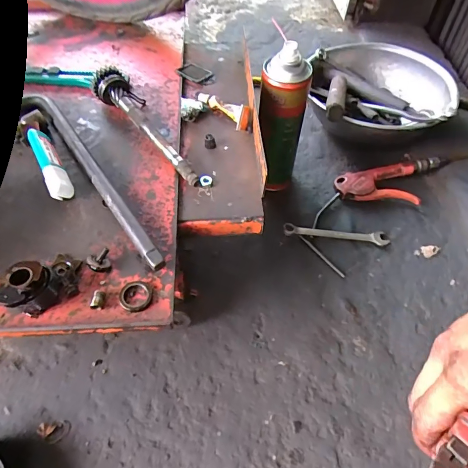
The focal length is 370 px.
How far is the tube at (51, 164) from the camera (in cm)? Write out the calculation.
Edge pixels: (31, 128), (66, 199)
Actual size across the line of sight ≈ 8.5 cm
Size in the image = √((66 − 31)² + (199 − 128)²) = 79 px
Depth = focal length × actual size ÷ size in the image = 370 × 8.5 ÷ 79 = 39.8 cm
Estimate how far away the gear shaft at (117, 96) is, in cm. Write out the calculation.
Edge pixels: (93, 79), (198, 179)
Actual size across the line of sight ≈ 16.6 cm
Size in the image = √((198 − 93)² + (179 − 79)²) = 145 px
Depth = focal length × actual size ÷ size in the image = 370 × 16.6 ÷ 145 = 42.4 cm
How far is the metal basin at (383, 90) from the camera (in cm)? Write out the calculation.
Edge pixels: (312, 82), (458, 90)
Actual size across the line of sight ≈ 26.8 cm
Size in the image = √((458 − 312)² + (90 − 82)²) = 146 px
Depth = focal length × actual size ÷ size in the image = 370 × 26.8 ÷ 146 = 67.9 cm
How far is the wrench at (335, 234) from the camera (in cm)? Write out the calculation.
Edge pixels: (283, 230), (389, 240)
Actual size across the line of sight ≈ 15.9 cm
Size in the image = √((389 − 283)² + (240 − 230)²) = 106 px
Depth = focal length × actual size ÷ size in the image = 370 × 15.9 ÷ 106 = 55.5 cm
